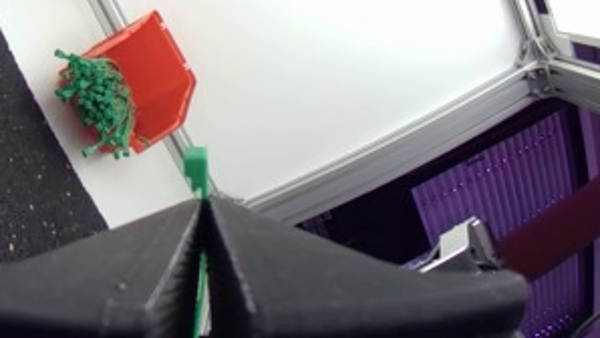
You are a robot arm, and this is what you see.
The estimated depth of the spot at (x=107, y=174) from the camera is 0.581 meters.
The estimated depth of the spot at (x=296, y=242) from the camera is 0.073 meters.
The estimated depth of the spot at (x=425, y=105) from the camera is 0.903 meters.
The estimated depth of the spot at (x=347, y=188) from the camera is 0.913 meters.
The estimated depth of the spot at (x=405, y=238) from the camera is 2.301 meters.
